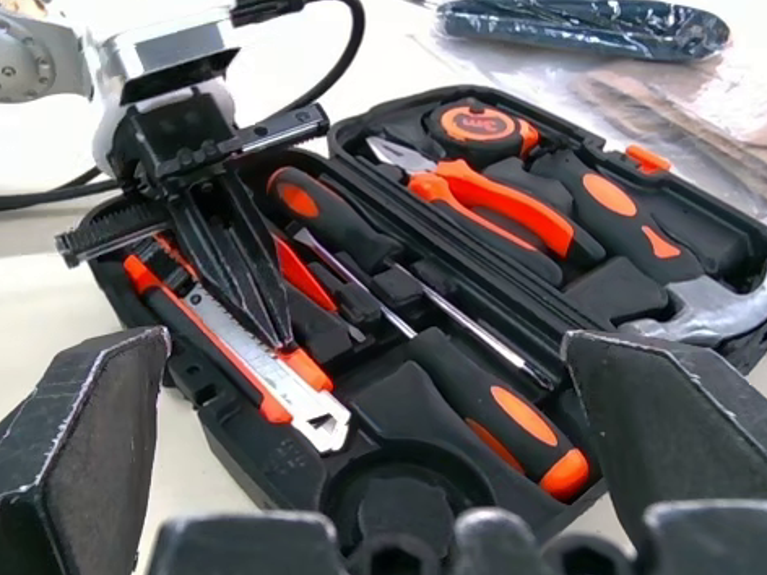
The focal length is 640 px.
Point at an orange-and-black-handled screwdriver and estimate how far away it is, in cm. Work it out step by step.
Location: (475, 190)
Edge pixels: (368, 146), (603, 250)
Apparent span = √((603 − 368)² + (250 − 146)²) = 257 px
Physical span ≈ 14.2 cm
Depth = focal length × physical span / apparent span = 640 × 14.2 / 257 = 35.4 cm
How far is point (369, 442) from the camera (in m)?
0.23
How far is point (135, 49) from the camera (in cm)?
22.5
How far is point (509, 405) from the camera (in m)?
0.24
